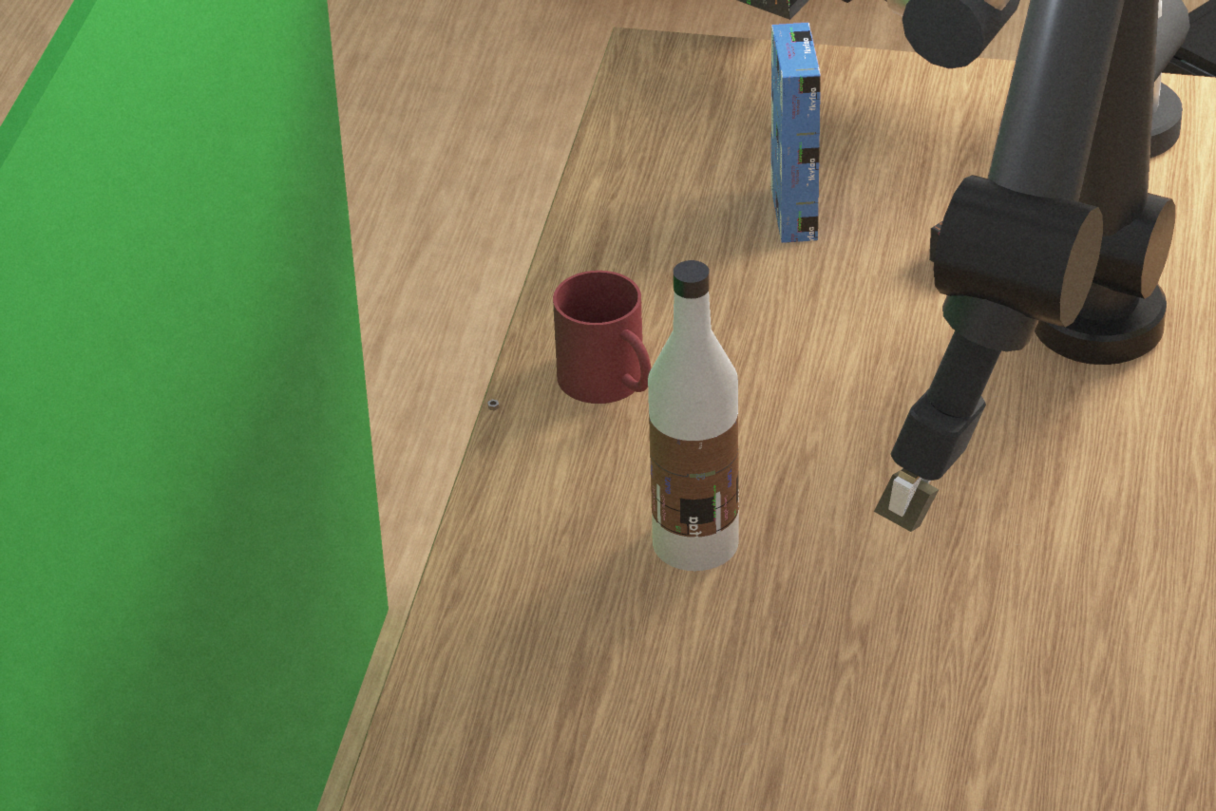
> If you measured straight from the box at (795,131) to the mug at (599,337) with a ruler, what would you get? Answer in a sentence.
The direct distance between the box at (795,131) and the mug at (599,337) works out to 0.31 meters.
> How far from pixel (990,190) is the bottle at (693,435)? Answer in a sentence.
As the crow flies, the bottle at (693,435) to pixel (990,190) is 0.38 meters.
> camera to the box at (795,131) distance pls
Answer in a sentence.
Looking through the camera, the box at (795,131) is about 3.10 meters away.
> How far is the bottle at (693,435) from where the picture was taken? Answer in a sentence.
The bottle at (693,435) is at a depth of 2.73 meters.
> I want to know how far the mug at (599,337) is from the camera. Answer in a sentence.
The photo places the mug at (599,337) at a depth of 2.95 meters.
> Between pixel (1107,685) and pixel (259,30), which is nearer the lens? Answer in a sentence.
Of pixel (259,30) and pixel (1107,685), the camera is closer to pixel (1107,685).
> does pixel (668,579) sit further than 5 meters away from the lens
No.
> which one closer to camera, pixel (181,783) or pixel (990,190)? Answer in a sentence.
For pixel (181,783) versus pixel (990,190), closer to the camera is pixel (990,190).
